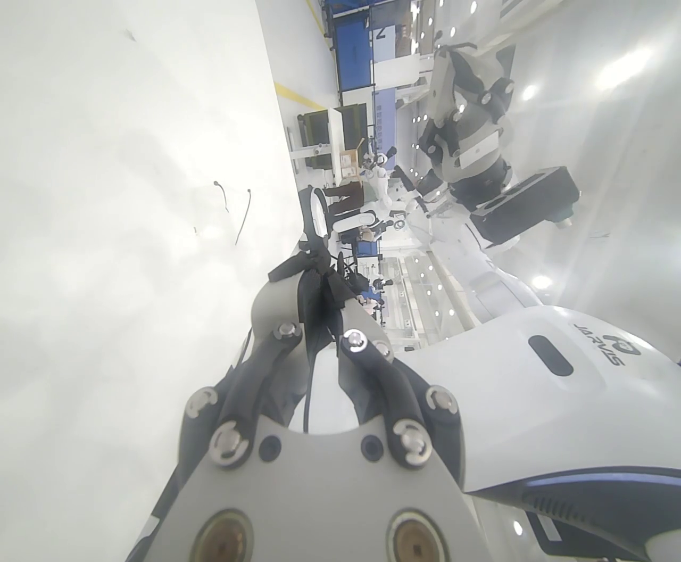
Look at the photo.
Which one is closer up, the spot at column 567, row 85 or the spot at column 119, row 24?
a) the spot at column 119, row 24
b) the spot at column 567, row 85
a
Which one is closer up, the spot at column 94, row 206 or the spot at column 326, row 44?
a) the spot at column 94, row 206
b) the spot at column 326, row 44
a
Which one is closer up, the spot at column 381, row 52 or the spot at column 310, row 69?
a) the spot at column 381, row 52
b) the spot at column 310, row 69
b
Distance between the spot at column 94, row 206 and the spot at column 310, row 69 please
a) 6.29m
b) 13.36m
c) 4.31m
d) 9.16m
c
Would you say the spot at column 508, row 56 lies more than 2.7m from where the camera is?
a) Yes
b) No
a
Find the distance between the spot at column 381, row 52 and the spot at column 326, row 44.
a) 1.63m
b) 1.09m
b
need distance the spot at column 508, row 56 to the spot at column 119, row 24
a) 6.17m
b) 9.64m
a
